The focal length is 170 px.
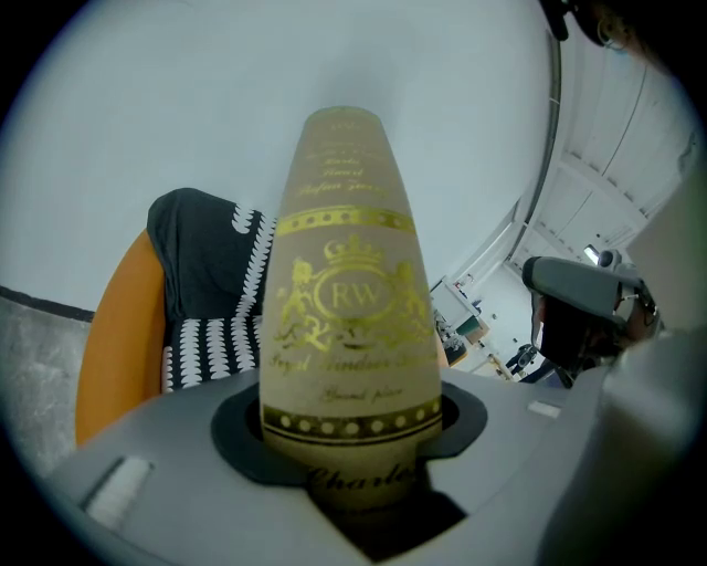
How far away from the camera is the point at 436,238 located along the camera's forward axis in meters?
0.958

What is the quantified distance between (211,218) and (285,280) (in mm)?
361

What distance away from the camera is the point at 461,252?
1.394 metres

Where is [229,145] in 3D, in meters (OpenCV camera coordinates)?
(-0.253, -0.278, 0.241)

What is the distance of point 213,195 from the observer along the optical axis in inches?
11.43

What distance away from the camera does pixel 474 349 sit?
14.416ft

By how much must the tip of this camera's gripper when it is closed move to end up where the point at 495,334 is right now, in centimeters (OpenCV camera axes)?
(473.9, 175.7, 425.8)

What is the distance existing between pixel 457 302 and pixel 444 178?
1236mm

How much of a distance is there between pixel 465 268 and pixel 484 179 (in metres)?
1.291

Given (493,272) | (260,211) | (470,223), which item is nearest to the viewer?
(260,211)

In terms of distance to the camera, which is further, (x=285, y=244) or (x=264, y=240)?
(x=264, y=240)

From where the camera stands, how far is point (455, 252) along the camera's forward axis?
1.315 m

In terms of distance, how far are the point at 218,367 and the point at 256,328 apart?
165mm

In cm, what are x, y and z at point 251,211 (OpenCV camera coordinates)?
(-24.1, -16.3, 34.8)

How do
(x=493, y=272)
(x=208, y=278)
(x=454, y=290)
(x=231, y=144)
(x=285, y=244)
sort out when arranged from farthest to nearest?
(x=493, y=272) → (x=454, y=290) → (x=208, y=278) → (x=231, y=144) → (x=285, y=244)

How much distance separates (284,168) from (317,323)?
1.380 feet

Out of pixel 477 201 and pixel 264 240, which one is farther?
pixel 477 201

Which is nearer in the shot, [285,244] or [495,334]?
[285,244]

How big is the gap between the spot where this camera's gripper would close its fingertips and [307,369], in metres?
0.058

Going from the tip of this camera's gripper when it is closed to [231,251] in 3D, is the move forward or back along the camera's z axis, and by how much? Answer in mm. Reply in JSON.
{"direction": "forward", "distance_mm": 224}

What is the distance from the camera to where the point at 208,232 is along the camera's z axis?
283 mm

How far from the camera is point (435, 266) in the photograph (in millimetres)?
1291

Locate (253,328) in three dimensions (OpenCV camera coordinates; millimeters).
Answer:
(-288, 144, 437)

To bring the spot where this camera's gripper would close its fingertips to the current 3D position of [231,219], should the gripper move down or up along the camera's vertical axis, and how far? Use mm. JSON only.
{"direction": "up", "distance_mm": 188}

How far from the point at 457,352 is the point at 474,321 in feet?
5.850

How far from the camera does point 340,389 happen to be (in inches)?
2.26

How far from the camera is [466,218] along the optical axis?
3.229ft
